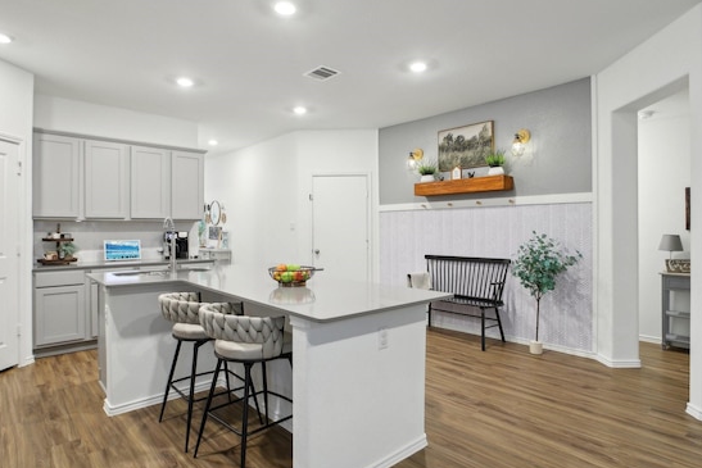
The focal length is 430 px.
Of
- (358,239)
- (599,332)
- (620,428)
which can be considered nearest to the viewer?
(620,428)

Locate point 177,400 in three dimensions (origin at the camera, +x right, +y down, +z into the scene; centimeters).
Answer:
(-128, 123, 317)

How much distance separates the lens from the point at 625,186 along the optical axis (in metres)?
3.83

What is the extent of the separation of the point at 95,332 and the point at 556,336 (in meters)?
4.90

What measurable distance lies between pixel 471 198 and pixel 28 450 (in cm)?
452

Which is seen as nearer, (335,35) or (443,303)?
(335,35)

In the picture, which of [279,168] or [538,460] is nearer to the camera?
[538,460]

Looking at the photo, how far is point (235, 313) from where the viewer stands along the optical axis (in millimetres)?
2651

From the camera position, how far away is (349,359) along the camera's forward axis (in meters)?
2.08

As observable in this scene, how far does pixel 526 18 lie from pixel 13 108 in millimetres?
4442

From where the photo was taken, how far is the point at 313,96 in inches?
186

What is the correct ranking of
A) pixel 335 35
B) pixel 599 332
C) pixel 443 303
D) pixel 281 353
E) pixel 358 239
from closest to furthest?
1. pixel 281 353
2. pixel 335 35
3. pixel 599 332
4. pixel 443 303
5. pixel 358 239

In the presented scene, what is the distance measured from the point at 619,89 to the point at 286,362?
11.8ft

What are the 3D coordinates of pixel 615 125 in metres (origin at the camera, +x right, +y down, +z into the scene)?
(2.40, -0.99, 3.80)

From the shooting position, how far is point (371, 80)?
4.22 m

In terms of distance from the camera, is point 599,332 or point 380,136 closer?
point 599,332

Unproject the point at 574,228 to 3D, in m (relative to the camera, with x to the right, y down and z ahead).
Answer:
(2.25, -0.05, 4.23)

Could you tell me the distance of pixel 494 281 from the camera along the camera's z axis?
4839 mm

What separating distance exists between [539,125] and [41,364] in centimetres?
552

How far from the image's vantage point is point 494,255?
4887 millimetres

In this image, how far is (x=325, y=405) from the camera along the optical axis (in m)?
1.98

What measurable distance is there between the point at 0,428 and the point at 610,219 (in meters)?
4.93

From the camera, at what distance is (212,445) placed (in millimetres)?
2507
